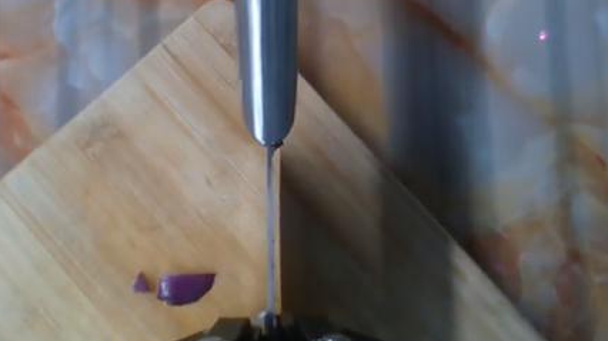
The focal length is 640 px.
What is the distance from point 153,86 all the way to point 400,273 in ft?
0.465

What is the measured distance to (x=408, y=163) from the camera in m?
0.313

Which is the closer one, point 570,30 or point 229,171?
point 229,171

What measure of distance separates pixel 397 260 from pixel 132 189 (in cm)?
12.5

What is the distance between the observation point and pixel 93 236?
11.43 inches

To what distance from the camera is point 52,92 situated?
313mm

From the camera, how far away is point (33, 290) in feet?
0.943

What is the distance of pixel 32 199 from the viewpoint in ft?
0.955

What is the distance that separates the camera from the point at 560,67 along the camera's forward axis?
1.045 feet

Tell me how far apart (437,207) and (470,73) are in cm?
6.8

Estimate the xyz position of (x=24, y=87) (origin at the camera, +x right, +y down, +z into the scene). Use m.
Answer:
(-0.137, -0.041, 0.313)

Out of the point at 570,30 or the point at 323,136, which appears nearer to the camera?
the point at 323,136

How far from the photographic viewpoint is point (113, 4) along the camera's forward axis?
317 mm

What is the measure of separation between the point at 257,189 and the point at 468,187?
0.335 ft

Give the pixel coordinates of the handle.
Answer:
[264,26]

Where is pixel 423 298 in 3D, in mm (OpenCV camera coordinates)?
(53, 57, 292)

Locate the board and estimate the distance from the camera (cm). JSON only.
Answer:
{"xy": [40, 253], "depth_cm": 28.9}

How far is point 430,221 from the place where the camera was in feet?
0.968
